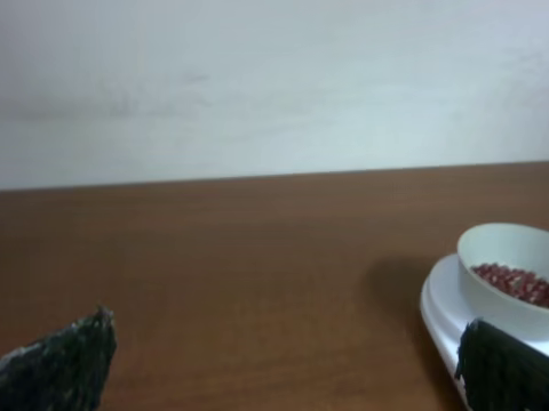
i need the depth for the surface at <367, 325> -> 36.2 cm
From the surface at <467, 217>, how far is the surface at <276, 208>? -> 28.1 cm
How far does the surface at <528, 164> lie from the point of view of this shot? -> 68.5 cm
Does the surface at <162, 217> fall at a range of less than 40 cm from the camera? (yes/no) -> No
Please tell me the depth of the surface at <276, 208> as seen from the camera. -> 56.0 cm
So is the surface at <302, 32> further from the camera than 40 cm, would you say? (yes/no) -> Yes
